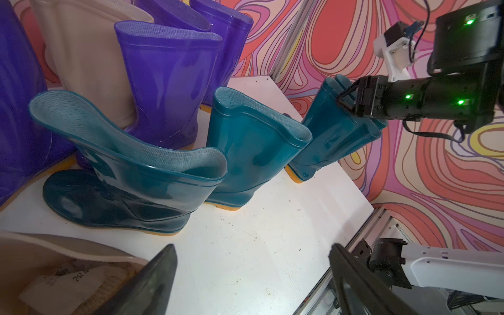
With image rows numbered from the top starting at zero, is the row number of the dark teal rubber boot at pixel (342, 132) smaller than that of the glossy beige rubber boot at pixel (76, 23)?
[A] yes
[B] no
B
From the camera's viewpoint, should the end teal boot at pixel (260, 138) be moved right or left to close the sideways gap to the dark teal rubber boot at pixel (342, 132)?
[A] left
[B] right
B
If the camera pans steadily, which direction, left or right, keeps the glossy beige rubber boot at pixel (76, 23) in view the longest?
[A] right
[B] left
B
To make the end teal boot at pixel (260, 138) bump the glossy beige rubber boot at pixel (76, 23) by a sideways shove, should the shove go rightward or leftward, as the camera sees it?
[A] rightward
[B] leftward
B
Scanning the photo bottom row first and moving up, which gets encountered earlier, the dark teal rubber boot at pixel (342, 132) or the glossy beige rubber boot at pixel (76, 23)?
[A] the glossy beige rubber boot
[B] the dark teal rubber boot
B
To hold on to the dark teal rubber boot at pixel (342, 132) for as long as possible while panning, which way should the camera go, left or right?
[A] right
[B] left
A
